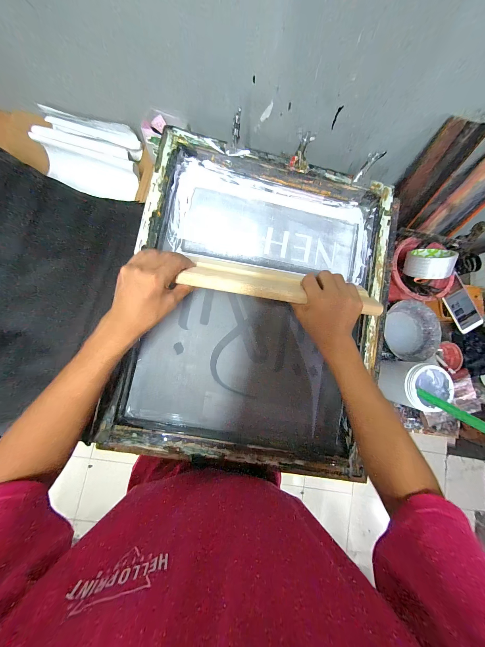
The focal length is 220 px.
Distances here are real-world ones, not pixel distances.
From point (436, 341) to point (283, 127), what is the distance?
0.64 metres

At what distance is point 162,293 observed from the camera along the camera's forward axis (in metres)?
0.30

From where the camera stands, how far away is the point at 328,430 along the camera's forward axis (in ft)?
1.33

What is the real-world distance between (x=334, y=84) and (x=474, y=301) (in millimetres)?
627

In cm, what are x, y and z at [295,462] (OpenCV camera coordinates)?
(8.9, 23.6, 37.6)

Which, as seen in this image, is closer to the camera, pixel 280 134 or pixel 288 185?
pixel 288 185

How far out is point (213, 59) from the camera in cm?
43.8

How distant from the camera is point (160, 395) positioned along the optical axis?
0.39m

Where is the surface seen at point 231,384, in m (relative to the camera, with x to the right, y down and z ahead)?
(-0.020, 0.112, 0.411)

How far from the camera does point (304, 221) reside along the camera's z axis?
45.5 centimetres

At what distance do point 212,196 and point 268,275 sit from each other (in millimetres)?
209

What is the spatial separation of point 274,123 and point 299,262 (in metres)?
0.33

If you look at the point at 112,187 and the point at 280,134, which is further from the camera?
the point at 112,187

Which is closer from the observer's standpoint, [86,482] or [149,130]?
[149,130]

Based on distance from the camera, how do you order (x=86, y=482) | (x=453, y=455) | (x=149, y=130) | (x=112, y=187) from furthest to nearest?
(x=453, y=455) > (x=86, y=482) > (x=112, y=187) > (x=149, y=130)

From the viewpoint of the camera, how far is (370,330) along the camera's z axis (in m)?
0.41

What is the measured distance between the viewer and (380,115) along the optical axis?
0.44m

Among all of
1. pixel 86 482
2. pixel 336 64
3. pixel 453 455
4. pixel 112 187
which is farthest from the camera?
pixel 453 455

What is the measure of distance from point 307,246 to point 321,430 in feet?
1.17

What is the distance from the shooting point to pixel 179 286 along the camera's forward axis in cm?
33.6

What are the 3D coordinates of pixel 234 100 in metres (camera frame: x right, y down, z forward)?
(-0.016, -0.464, 0.460)

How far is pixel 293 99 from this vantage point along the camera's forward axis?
0.44 m

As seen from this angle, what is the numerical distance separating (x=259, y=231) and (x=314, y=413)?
0.37 m
